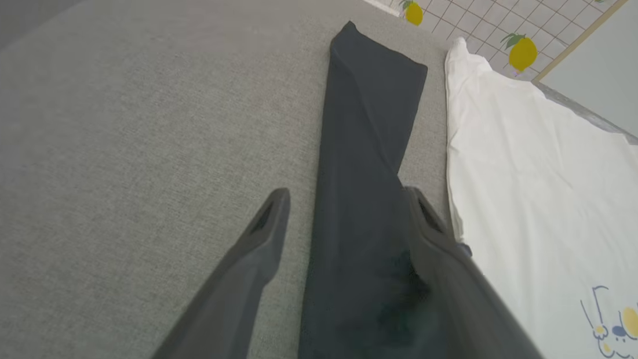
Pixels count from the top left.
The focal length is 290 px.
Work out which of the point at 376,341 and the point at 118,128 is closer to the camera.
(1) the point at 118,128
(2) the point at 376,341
2
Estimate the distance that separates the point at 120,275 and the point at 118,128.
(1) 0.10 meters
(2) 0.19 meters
1
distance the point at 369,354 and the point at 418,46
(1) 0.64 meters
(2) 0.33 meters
2
